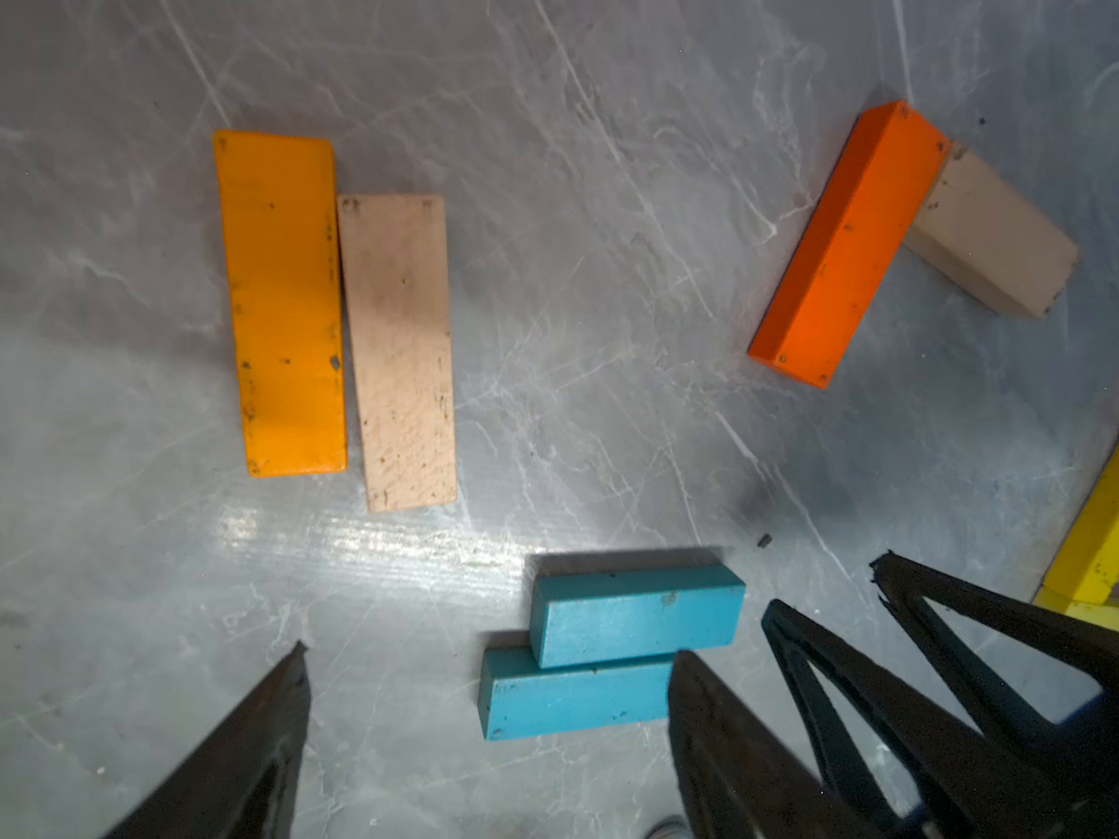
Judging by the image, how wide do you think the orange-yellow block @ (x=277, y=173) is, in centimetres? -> Approx. 3 centimetres
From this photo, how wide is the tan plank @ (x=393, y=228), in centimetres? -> Approx. 3 centimetres
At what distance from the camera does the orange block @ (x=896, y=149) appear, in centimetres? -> Approx. 16 centimetres
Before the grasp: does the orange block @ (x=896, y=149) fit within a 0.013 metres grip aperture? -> No
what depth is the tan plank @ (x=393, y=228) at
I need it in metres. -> Approx. 0.13 metres
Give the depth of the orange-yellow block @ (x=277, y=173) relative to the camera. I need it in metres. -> Approx. 0.12 metres
